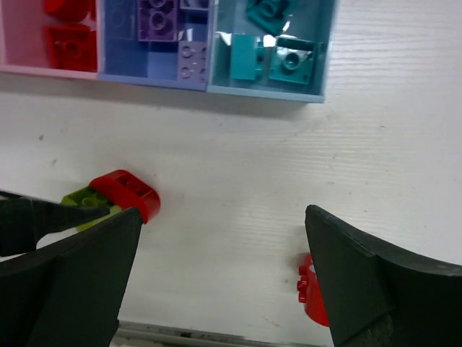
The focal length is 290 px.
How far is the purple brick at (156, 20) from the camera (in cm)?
23.8
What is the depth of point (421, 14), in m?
0.219
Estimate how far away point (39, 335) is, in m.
0.072
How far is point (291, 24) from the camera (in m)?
0.228
